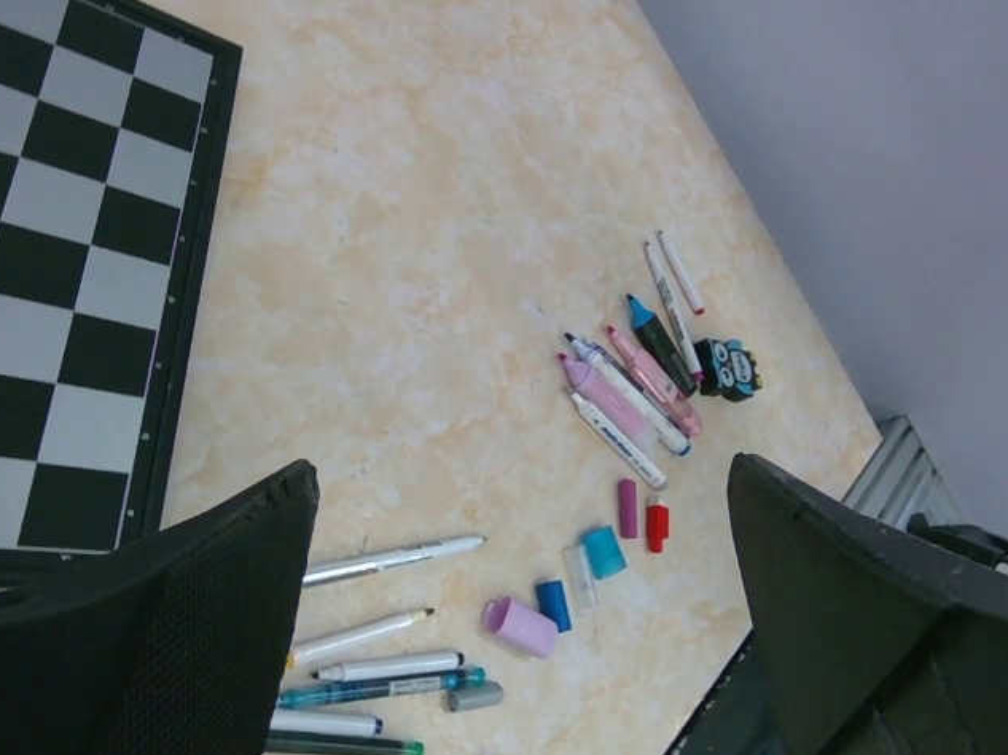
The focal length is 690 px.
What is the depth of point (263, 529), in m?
0.115
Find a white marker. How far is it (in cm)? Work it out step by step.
Pixel: (593, 414)
Opposite edges: (570, 393), (663, 486)
Size in pixels = √((663 - 570)² + (486 - 393)²) = 132 px
Physical size ≈ 10.3 cm
Distance from the camera = focal length · physical size / size in pixels = 690 · 10.3 / 132 = 53.8 cm
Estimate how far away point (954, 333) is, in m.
0.747
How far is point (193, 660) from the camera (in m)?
0.091
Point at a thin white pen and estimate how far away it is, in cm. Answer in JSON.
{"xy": [653, 263], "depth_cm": 61.9}
